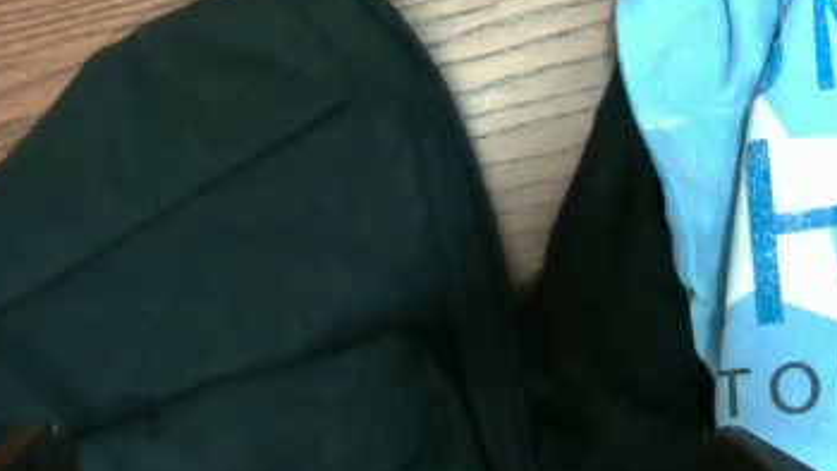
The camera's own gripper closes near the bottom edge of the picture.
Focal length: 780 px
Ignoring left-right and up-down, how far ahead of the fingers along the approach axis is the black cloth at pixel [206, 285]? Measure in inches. 7.4 in.
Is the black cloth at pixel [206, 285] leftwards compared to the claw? Yes.
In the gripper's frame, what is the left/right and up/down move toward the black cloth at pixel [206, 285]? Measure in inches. Left: 2.8 in / down: 3.6 in.
